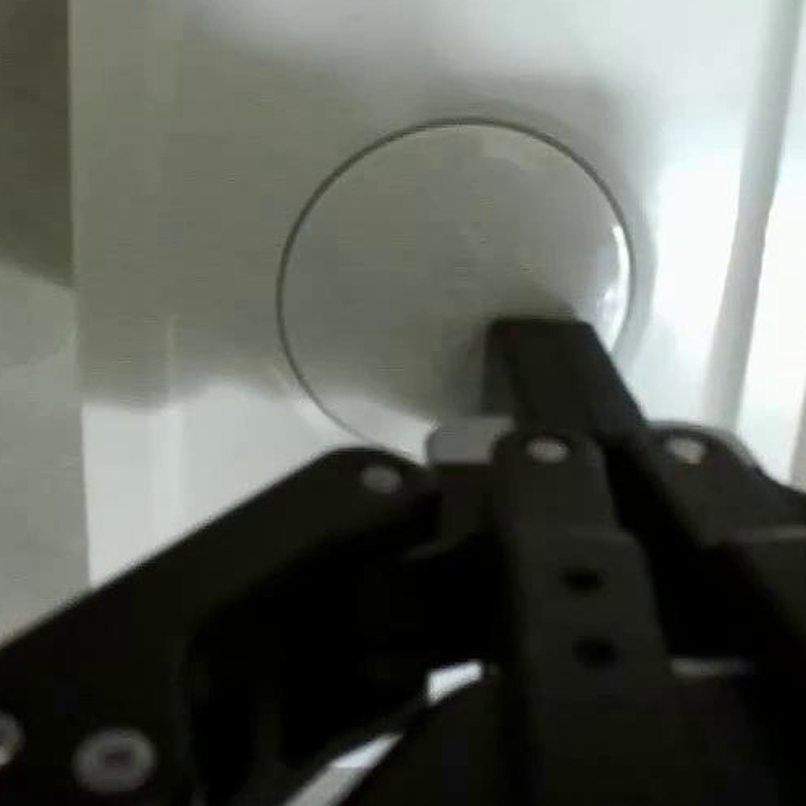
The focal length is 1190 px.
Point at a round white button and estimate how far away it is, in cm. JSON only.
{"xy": [457, 233], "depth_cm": 17.1}
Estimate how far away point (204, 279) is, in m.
0.173
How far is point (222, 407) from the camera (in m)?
0.180
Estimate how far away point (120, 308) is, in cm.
17.1
